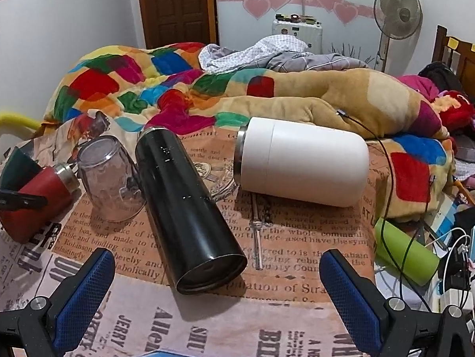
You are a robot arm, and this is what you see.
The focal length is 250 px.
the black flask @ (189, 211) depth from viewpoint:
20.3 cm
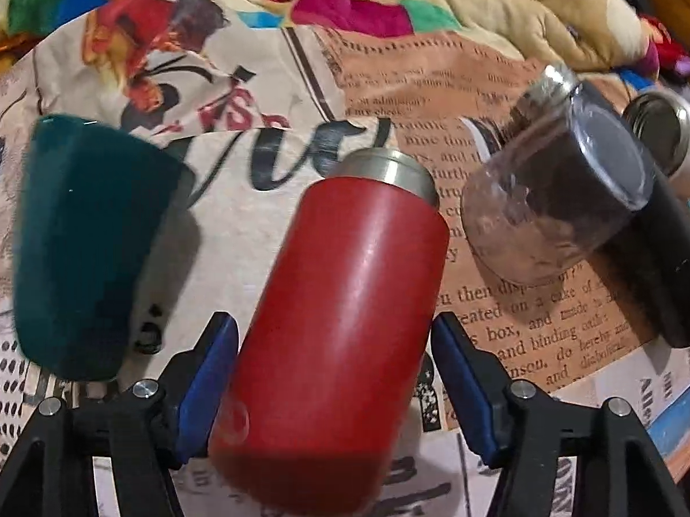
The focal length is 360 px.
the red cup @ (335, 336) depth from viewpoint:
9.7 cm
